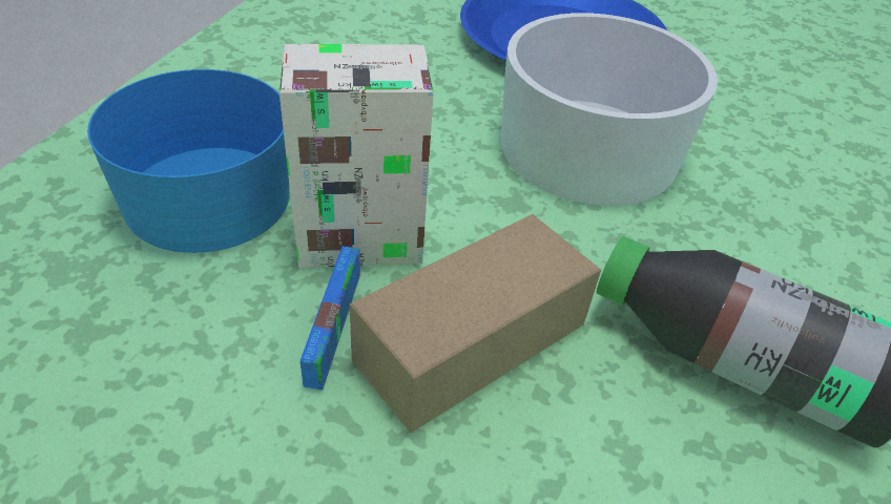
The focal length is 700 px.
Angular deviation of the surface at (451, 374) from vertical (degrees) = 0
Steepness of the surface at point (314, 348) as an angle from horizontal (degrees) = 0
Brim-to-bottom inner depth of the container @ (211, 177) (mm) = 49
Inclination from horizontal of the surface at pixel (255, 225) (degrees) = 85
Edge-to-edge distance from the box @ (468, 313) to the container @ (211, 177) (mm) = 92
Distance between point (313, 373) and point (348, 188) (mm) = 84
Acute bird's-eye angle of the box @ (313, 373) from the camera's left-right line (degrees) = 82
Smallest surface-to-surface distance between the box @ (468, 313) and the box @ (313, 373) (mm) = 8
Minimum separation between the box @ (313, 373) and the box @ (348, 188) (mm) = 4
